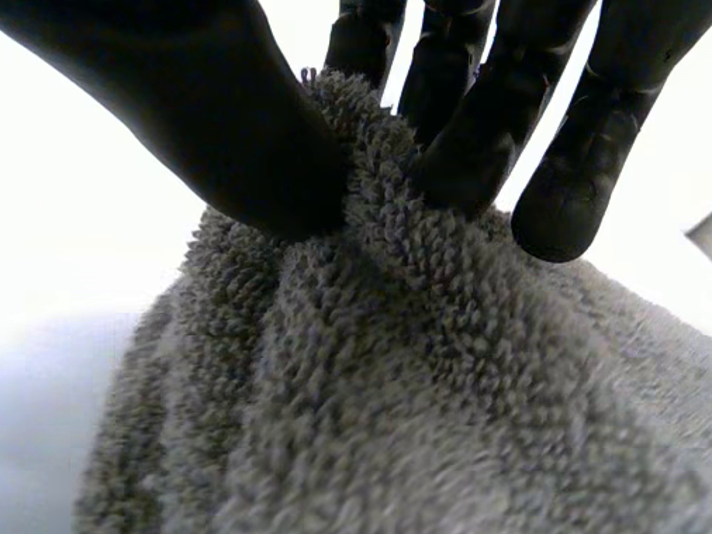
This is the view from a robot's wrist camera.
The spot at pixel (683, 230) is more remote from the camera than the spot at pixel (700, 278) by 16 centimeters.
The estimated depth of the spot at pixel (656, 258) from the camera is 57 centimeters.
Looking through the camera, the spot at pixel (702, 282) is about 62 centimeters away.
